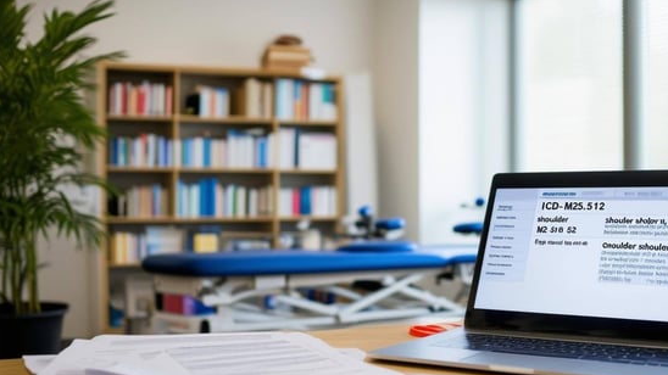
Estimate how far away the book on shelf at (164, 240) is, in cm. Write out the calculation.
Endpoints: (144, 239), (185, 239)
Actual size ≈ 27.4 cm
Apparent size = 185 − 144 = 41 px
Focal length ≈ 840 px
Distance from the camera = focal length × actual size ÷ apparent size = 840 × 27.4 ÷ 41 = 561.4 cm
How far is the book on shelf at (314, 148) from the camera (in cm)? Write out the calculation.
Endpoints: (297, 150), (337, 150)
Actual size ≈ 28.1 cm
Apparent size = 337 − 297 = 40 px
Distance from the camera = focal length × actual size ÷ apparent size = 840 × 28.1 ÷ 40 = 590.1 cm
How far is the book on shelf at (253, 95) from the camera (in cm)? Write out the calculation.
Endpoints: (233, 96), (273, 96)
Actual size ≈ 27.5 cm
Apparent size = 273 − 233 = 40 px
Distance from the camera = focal length × actual size ÷ apparent size = 840 × 27.5 ÷ 40 = 577.5 cm
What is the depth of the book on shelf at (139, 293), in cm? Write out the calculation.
Endpoints: (139, 274), (139, 316)
Actual size ≈ 26.8 cm
Apparent size = 316 − 274 = 42 px
Distance from the camera = focal length × actual size ÷ apparent size = 840 × 26.8 ÷ 42 = 536.0 cm
